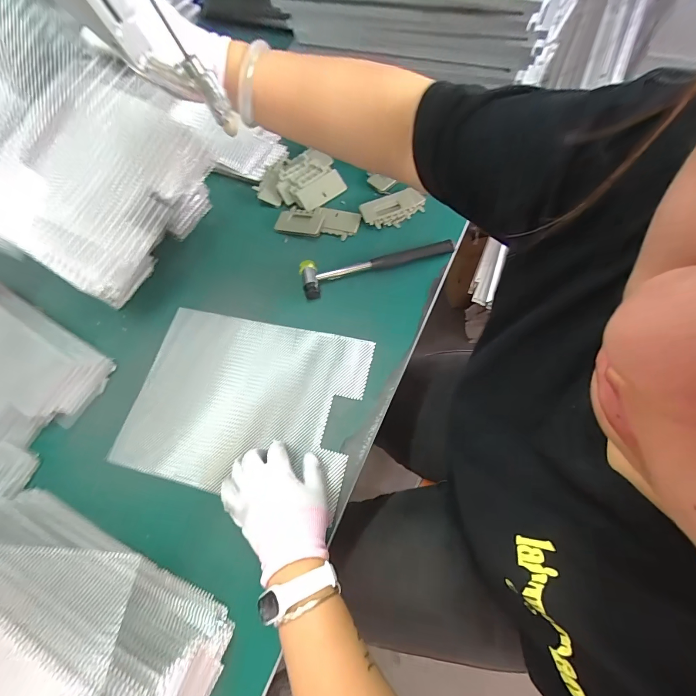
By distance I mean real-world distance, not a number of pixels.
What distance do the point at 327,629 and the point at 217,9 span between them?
1160mm

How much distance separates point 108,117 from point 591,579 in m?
0.739

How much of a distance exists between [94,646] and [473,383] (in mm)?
396

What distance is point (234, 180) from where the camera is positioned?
0.664 meters

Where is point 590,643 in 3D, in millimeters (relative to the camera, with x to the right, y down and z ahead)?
(143, 174, 204)

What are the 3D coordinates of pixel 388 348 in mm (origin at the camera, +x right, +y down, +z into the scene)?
(75, 2, 640)

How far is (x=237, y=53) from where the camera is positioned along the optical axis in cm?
34.1

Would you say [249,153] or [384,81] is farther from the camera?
[249,153]

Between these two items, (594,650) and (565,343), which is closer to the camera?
(594,650)

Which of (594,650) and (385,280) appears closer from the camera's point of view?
(594,650)

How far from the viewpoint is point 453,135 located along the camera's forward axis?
0.316 m

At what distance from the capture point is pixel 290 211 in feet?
2.064

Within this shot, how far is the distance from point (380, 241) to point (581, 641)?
1.736 ft

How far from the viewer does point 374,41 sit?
478 mm

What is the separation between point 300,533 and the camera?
13.73 inches

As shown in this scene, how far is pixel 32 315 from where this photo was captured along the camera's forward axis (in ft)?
1.788

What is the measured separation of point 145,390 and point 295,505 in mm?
306

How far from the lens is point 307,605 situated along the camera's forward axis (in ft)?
1.000

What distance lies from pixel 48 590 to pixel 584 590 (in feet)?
1.436

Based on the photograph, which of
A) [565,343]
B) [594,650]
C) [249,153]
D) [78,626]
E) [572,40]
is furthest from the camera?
[572,40]

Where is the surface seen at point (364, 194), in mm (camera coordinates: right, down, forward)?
(31, -277, 628)

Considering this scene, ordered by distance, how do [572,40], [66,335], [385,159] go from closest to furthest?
[385,159], [66,335], [572,40]

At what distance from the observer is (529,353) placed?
0.940 feet
